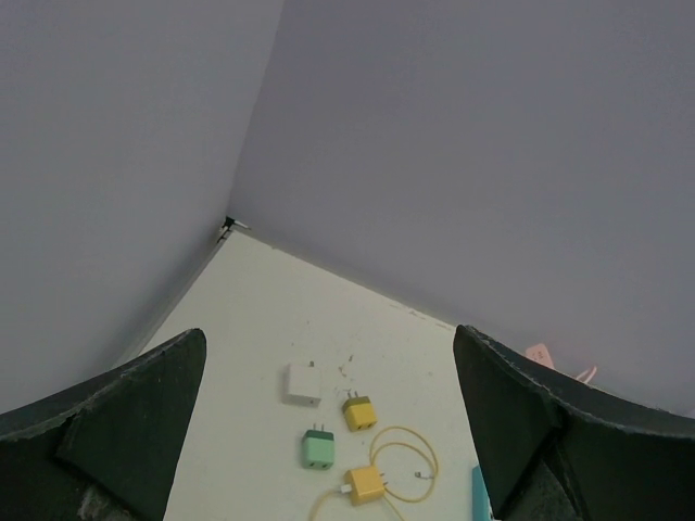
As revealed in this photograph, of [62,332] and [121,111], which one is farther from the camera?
[62,332]

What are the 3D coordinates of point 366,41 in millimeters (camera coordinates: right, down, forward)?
(19, -359, 678)

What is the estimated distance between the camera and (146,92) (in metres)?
0.411

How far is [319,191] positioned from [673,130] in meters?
0.613

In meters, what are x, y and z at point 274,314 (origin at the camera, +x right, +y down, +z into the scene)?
(-0.145, 0.091, 0.765)

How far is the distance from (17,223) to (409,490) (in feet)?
1.904

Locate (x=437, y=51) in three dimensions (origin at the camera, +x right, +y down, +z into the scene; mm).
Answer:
(131, -337, 666)

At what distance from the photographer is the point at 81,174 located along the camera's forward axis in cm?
37.0

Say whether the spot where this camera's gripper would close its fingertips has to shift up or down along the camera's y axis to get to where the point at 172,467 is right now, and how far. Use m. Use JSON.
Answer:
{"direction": "down", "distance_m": 0.033}

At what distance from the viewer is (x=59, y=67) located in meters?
0.293

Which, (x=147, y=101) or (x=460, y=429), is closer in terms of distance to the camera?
(x=147, y=101)

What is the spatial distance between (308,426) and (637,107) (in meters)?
0.711

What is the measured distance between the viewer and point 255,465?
561mm

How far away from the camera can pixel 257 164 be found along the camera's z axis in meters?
0.845

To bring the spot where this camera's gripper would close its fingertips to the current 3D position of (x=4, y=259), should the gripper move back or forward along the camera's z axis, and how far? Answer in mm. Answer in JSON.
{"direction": "forward", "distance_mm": 176}

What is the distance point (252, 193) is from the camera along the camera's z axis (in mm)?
886

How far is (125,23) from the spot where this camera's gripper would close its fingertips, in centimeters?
34.0

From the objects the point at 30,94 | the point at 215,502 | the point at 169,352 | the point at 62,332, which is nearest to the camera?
the point at 169,352

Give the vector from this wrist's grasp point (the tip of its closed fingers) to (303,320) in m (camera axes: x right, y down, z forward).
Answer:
(-0.086, 0.080, 0.633)

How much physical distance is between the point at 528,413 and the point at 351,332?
0.724 m

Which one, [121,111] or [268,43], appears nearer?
[121,111]

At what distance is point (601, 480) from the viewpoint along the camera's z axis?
0.064 m

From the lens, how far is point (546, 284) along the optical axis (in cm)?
88.2

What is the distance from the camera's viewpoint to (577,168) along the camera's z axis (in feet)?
2.401

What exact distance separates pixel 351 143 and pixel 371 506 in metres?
0.594

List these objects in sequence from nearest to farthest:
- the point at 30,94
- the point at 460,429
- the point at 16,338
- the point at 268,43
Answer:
1. the point at 30,94
2. the point at 16,338
3. the point at 268,43
4. the point at 460,429

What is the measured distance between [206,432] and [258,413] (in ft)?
0.257
